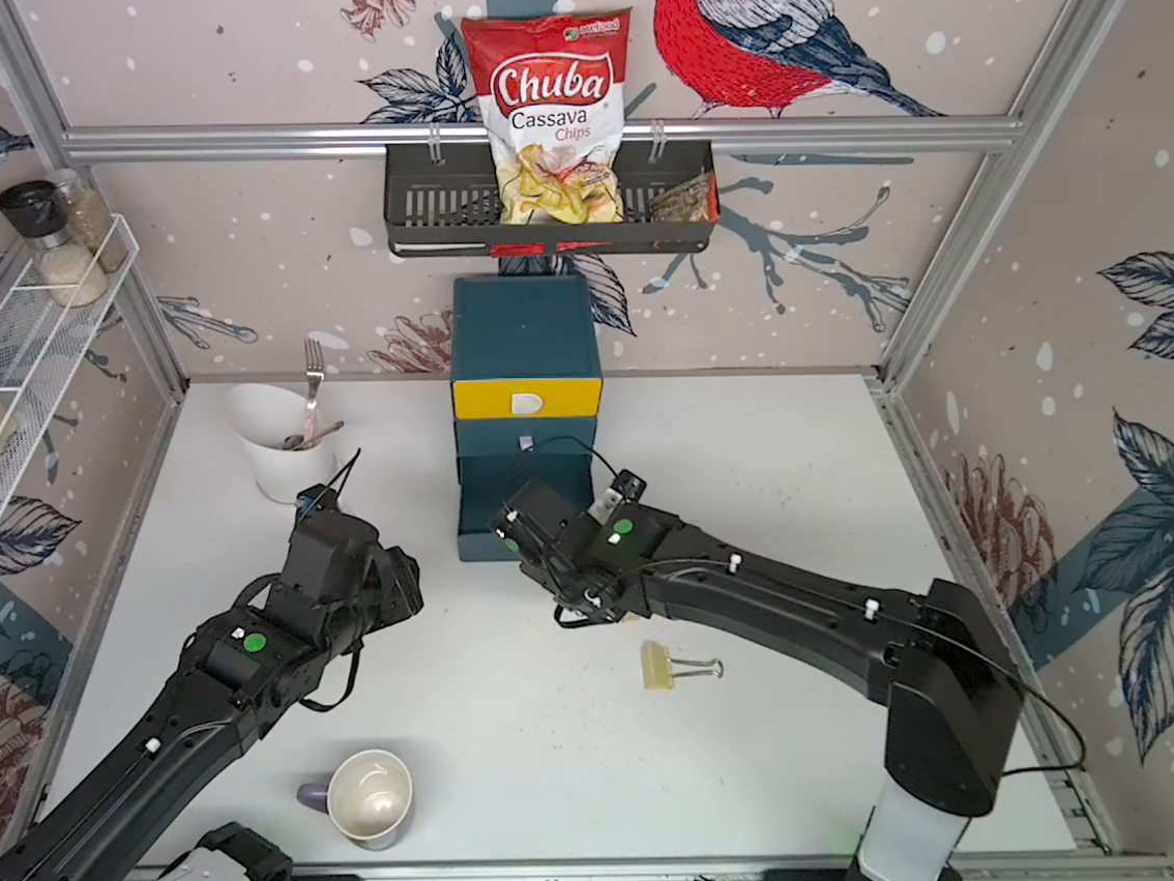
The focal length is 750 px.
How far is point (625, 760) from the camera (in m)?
0.850
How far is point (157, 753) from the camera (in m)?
0.477
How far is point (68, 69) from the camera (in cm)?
90.4
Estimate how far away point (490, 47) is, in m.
0.807
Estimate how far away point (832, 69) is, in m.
0.918
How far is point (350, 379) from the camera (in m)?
1.252
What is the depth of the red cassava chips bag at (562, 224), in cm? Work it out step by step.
Edges: (503, 225), (622, 224)
True size ≈ 14.2 cm
Size in pixels = √((622 − 503)² + (225 − 224)²) = 119 px
Depth = focal length × true size ÷ size in pixels = 750 × 14.2 ÷ 119 = 89.5 cm
